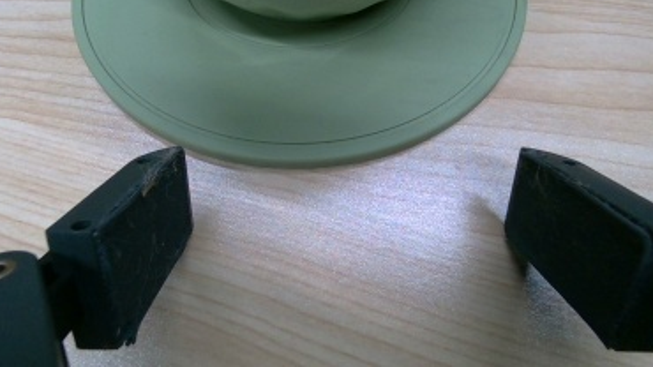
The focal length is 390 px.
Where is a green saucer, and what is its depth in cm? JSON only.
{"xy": [297, 112], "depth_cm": 11.1}
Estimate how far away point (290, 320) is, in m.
0.089
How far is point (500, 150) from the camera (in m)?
0.110
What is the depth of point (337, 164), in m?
0.107
